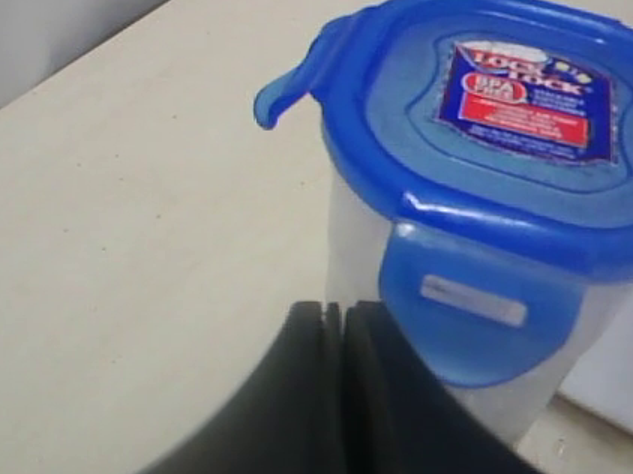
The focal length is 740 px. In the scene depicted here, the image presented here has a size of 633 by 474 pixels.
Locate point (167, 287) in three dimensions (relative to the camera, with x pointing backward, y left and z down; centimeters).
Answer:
(-32.8, 6.5, 2.2)

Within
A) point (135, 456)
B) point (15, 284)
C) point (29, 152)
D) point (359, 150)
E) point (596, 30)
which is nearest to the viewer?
point (359, 150)

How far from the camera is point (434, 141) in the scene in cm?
14.5

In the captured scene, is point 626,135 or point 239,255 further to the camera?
point 239,255

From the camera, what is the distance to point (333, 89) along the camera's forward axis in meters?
0.15

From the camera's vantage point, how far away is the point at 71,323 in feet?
1.03

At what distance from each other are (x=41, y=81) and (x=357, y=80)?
0.31 meters

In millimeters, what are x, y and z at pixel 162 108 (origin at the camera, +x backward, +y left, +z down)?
(-403, 84, -70)

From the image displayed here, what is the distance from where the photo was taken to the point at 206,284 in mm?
330

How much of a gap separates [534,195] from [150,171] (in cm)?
26.8

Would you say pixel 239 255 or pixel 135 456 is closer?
pixel 135 456

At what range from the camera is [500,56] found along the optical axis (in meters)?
0.17

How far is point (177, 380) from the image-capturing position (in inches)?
11.82

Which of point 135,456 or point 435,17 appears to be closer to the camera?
point 435,17

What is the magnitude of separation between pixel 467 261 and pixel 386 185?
0.02 meters

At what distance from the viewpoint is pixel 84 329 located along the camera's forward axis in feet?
1.03

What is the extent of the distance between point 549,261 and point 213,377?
0.20 m

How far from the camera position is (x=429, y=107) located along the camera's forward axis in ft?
0.50

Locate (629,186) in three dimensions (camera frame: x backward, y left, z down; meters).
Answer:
(-0.138, -0.059, -0.010)

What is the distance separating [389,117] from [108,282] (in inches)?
8.35

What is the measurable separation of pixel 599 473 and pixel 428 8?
0.654ft

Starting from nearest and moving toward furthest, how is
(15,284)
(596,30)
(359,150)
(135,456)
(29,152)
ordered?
1. (359,150)
2. (596,30)
3. (135,456)
4. (15,284)
5. (29,152)

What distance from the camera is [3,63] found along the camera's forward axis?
1.281 ft
